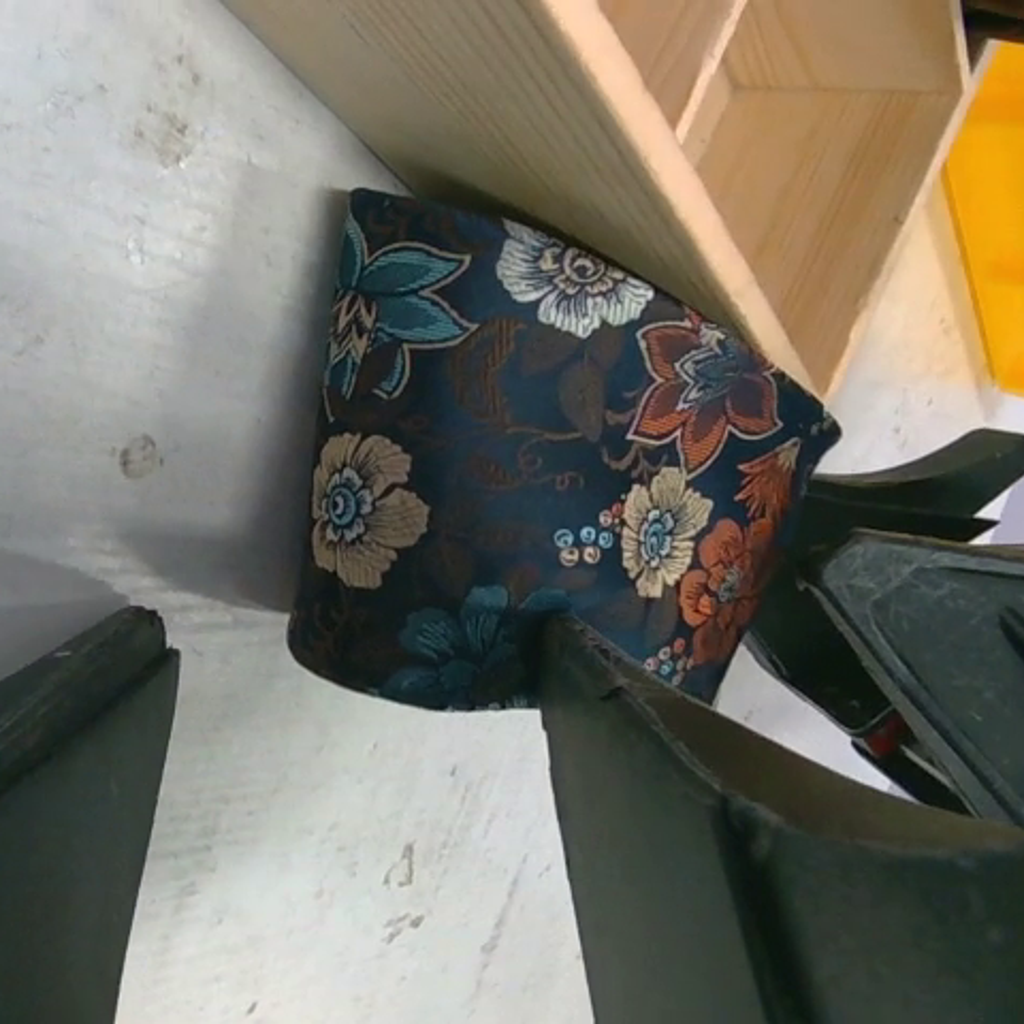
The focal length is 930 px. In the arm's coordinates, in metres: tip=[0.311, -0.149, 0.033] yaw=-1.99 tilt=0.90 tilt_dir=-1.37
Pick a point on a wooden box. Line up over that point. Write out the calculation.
Wooden box: at (715, 133)
Where the gripper would land: (349, 628)
Error right in the image ≈ 0.137 m
Error up in the image ≈ 0.073 m
Image right, in the arm's axes = (cos(yaw), sin(yaw)) = (cos(-1.99), sin(-1.99)) = (-0.407, -0.913)
Image up, in the arm's axes = (-sin(yaw), cos(yaw)) = (0.913, -0.407)
Move = error right × image right + error up × image up = 0.137 × (-0.407, -0.913) + 0.073 × (0.913, -0.407) = (0.011, -0.155) m
New position = tip + move = (0.311, -0.149) + (0.011, -0.155) = (0.322, -0.304) m
Length of the move = √(0.011² + (-0.155)²) = 0.155 m
Already lined up (within 0.02 m)? 0.155 ≥ 0.02, so no
